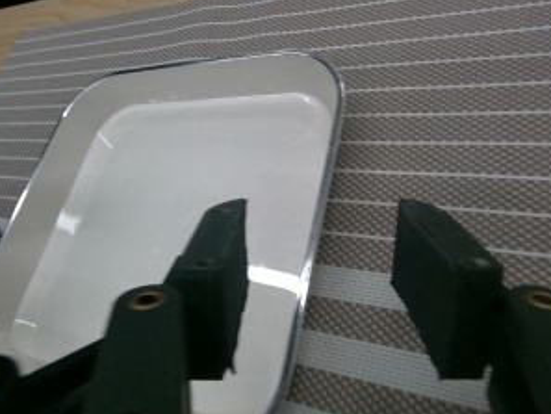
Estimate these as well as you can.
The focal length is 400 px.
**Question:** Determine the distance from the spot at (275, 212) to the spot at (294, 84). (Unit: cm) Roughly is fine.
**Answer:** around 6 cm

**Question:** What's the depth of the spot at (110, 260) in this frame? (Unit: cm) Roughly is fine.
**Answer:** around 18 cm

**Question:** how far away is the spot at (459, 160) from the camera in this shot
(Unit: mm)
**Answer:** around 138 mm

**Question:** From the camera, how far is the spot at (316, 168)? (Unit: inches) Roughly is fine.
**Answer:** around 6 in

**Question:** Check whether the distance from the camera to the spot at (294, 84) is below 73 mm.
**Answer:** no

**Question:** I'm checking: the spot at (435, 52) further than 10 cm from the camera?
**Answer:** yes

